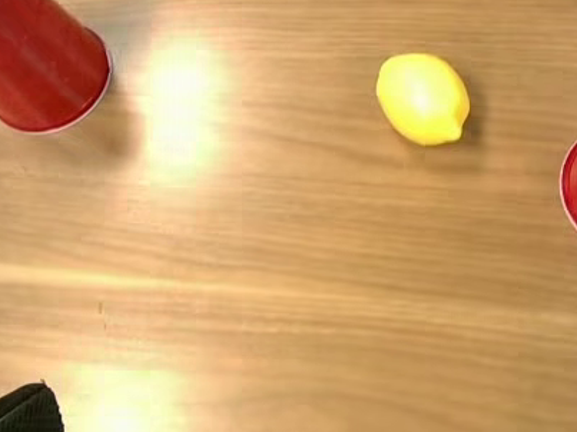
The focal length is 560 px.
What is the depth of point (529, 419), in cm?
31.6
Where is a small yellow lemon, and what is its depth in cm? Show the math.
Position in the image: (424, 99)
Endpoints: (423, 53), (423, 145)
Size in pixels = 145 − 53 = 92 px
Actual size ≈ 5.6 cm
Distance = focal length × actual size / size in pixels = 560 × 5.6 / 92 = 34.1 cm
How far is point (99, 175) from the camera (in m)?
0.389
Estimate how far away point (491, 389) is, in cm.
32.3
